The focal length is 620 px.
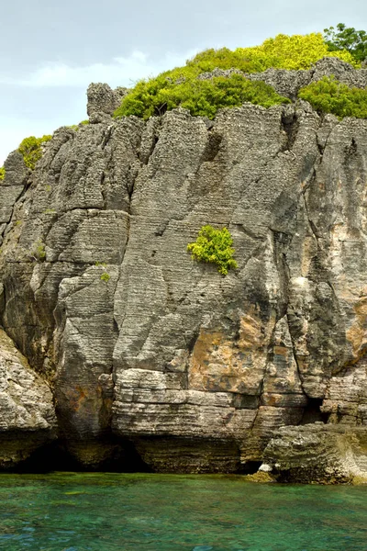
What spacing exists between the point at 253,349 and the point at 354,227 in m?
4.63

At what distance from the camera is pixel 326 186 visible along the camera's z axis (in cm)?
1794

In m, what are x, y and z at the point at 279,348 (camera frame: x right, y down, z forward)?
(2.63, 2.00, 17.05)

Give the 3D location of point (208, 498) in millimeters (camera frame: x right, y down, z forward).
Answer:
(523, 4613, 12898)

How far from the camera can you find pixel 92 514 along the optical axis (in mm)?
11273

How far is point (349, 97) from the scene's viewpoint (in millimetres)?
18875

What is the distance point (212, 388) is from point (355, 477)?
4.16 metres

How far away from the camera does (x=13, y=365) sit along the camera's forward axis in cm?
1703

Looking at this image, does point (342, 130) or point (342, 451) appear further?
point (342, 130)

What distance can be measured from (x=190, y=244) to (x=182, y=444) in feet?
17.5

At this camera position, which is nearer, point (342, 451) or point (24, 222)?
point (342, 451)

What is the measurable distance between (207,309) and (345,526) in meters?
7.16

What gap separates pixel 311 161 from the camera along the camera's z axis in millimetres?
17844

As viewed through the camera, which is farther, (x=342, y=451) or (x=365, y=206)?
(x=365, y=206)

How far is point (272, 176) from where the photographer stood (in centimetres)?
1733

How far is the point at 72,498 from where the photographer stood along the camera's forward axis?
41.7ft

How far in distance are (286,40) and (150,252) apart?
13154 millimetres

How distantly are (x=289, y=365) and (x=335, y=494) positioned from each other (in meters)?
4.24

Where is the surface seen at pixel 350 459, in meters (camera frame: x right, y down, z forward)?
(4.10, 4.50, 15.23)

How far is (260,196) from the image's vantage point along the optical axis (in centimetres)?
1722

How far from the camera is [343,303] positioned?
1738 cm
